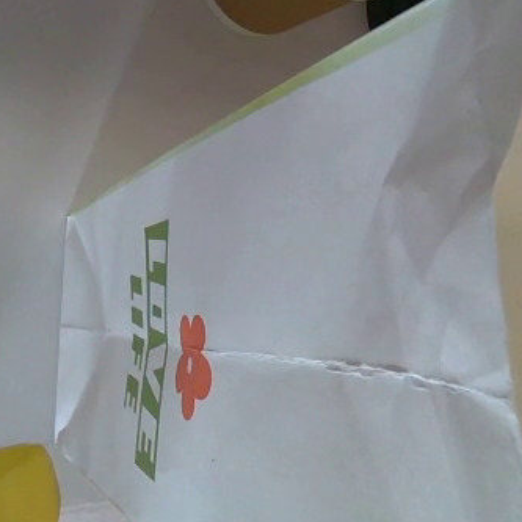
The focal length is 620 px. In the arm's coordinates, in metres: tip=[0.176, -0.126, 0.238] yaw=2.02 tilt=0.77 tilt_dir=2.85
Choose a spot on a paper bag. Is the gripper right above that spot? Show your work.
Paper bag: at (314, 340)
Spot straight below the gripper: (307, 474)
Offset right in the image ≈ 0.010 m
Offset up in the image ≈ 0.019 m
Image right, in the arm's axes = (cos(yaw), sin(yaw)) = (cos(2.02), sin(2.02)) = (-0.434, 0.901)
Image up, in the arm's axes = (-sin(yaw), cos(yaw)) = (-0.901, -0.434)
Move = offset right × image right + offset up × image up = 0.010 × (-0.434, 0.901) + 0.019 × (-0.901, -0.434) = (-0.021, 0.001) m
New position = tip + move = (0.176, -0.126) + (-0.021, 0.001) = (0.155, -0.125) m
Length of the move = √((-0.021)² + 0.001²) = 0.021 m
Lined up (within 0.02 m)? 0.021 ≥ 0.02, so no
